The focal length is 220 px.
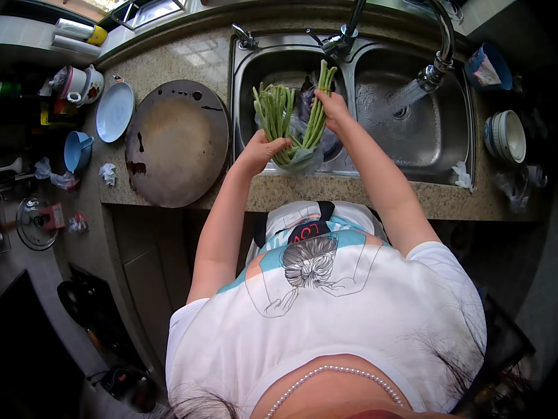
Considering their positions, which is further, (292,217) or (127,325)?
(127,325)

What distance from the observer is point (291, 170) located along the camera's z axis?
53.1cm

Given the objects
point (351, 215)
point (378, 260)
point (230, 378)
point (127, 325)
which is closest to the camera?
point (230, 378)

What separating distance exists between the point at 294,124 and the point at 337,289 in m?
0.560

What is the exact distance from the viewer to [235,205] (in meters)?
0.406

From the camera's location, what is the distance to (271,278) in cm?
22.6

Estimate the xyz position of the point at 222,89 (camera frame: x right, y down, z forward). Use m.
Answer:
(-0.151, -0.327, 0.510)

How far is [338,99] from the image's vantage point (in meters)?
0.417

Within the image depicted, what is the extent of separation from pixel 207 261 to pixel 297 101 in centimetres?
55.5

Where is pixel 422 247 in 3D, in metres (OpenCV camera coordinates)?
(0.183, 0.048, 0.228)

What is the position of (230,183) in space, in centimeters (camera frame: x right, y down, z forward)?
(-9.2, -4.9, 40.0)

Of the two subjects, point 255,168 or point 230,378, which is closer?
point 230,378

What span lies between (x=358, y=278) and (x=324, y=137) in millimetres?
476

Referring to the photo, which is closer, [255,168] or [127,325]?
[255,168]

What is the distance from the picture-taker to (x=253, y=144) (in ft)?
1.326

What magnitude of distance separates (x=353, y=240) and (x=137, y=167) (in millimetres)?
630

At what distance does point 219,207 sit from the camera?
0.395 m

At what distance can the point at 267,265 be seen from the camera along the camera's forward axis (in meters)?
0.241

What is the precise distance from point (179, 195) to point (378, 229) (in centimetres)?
50.3

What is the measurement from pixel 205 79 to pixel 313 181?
16.54 inches

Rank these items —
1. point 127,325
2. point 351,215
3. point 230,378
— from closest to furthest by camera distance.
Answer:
point 230,378, point 351,215, point 127,325

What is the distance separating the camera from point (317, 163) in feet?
1.734

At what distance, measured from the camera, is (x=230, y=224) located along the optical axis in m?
0.400
